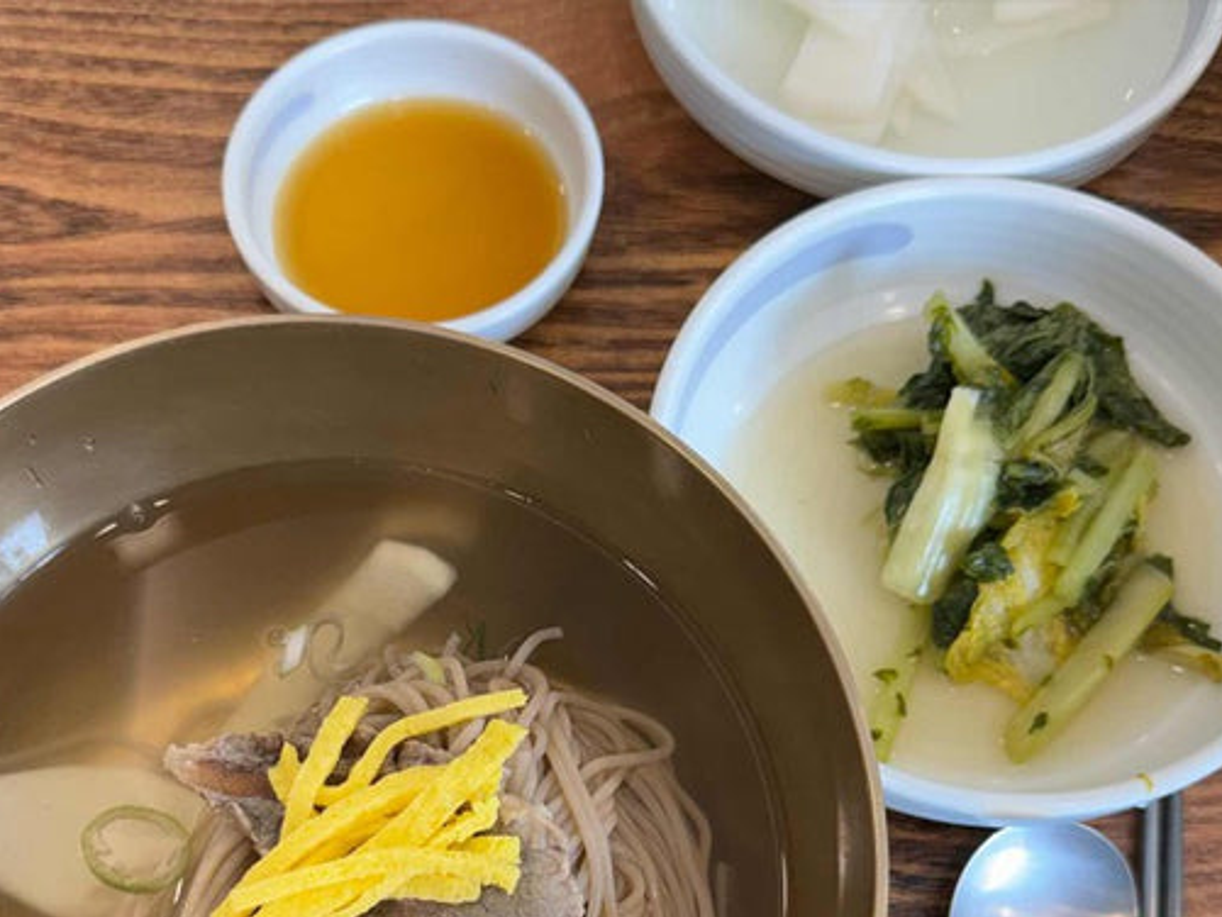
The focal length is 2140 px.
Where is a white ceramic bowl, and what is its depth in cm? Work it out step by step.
Position in the image: (398, 79)
Endpoints: (232, 132), (598, 152)
Span in the image = sqrt((598 - 232)^2 + (152 - 132)^2) = 367 px
True span: about 8.6 cm
Distance from the camera = focal length * true span / span in the image = 2140 * 8.6 / 367 = 50.1 cm
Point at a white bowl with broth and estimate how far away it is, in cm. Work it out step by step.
Position in the image: (418, 176)
Endpoints: (223, 171), (603, 186)
Span in the image = sqrt((603 - 223)^2 + (186 - 171)^2) = 380 px
True span: about 8.9 cm
Distance from the camera = focal length * true span / span in the image = 2140 * 8.9 / 380 = 50.1 cm
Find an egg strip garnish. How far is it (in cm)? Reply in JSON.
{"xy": [374, 832], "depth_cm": 38.9}
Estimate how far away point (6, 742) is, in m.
0.427
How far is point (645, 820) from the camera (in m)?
0.424
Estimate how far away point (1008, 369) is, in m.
0.470
